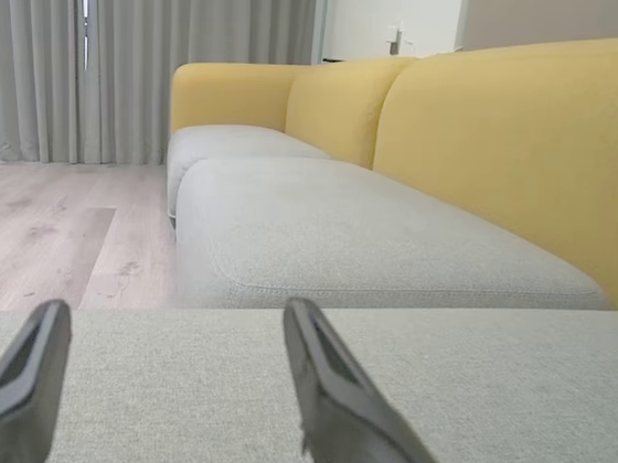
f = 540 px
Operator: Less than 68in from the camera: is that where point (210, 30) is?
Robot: no
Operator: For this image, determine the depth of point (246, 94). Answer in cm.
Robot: roughly 282.5cm
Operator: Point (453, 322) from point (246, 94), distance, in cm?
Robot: roughly 247.2cm
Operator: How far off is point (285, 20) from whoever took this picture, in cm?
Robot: roughly 363.2cm
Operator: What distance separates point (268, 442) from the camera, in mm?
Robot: roughly 304mm
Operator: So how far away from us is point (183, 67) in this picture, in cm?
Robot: roughly 283.1cm
